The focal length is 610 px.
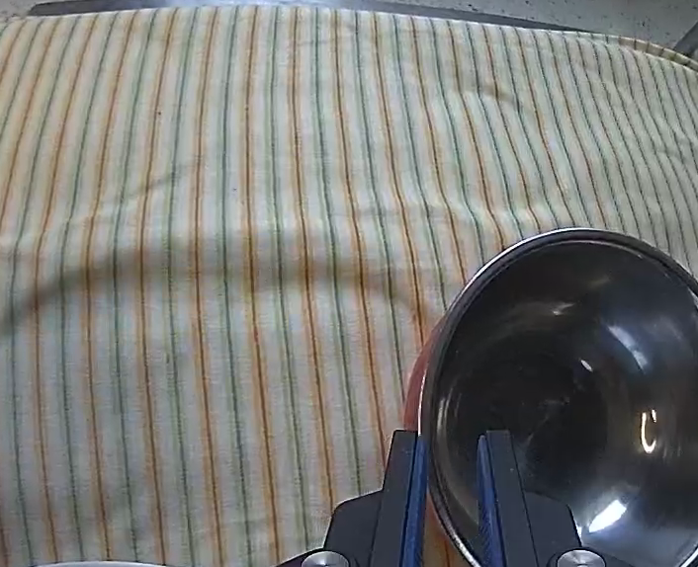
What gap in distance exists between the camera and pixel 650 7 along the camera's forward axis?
39.7cm

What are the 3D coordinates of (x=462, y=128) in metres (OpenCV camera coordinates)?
(0.048, -0.067, 0.255)

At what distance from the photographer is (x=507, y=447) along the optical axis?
0.105 metres

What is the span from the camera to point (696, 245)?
0.851 feet

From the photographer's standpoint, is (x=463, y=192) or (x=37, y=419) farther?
(x=463, y=192)

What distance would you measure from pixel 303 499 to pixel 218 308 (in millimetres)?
68

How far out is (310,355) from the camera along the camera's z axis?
0.663 feet

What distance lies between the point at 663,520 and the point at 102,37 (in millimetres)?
283

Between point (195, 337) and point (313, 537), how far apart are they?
0.245 feet

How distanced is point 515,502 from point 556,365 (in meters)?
0.081

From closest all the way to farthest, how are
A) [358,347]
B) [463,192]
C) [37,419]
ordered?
1. [37,419]
2. [358,347]
3. [463,192]

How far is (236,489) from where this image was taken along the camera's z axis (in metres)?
0.181

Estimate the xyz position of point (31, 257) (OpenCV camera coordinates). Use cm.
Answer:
(-11.0, -0.9, 19.0)

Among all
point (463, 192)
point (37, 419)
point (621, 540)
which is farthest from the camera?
point (463, 192)

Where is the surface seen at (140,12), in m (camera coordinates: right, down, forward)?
(-0.100, -0.123, 0.250)

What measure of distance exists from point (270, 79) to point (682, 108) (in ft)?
0.745

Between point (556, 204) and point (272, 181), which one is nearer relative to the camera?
point (272, 181)

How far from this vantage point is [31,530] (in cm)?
16.2

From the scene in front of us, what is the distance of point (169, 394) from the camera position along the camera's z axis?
188 mm

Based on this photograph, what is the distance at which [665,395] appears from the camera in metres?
0.163

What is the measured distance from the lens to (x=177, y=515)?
0.175 m
